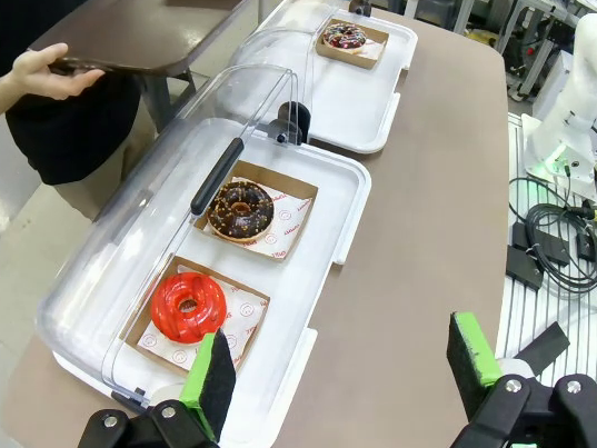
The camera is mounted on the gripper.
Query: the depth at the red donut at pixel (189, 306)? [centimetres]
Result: roughly 47.5 centimetres
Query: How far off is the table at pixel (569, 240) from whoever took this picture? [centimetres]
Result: roughly 77.9 centimetres
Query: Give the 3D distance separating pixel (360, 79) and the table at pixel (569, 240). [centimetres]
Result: roughly 59.6 centimetres
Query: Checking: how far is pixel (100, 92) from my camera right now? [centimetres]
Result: roughly 60.9 centimetres
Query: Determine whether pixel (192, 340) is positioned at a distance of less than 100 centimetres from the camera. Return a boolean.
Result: true
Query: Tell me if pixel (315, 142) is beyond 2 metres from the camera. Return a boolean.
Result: false
